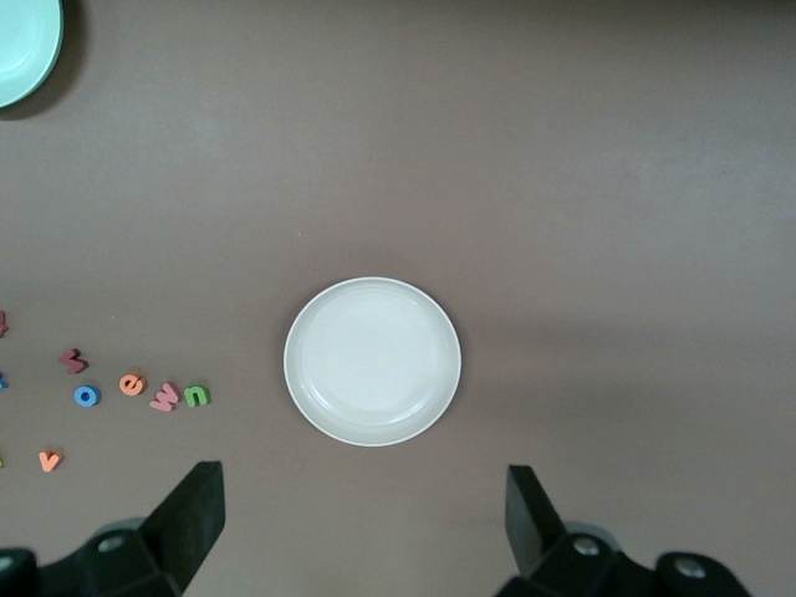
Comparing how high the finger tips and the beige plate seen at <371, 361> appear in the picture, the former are lower.
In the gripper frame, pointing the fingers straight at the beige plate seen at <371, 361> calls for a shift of 2 cm left and 6 cm down.
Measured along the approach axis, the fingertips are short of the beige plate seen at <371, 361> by 39 cm.
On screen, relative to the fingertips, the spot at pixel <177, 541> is lower.
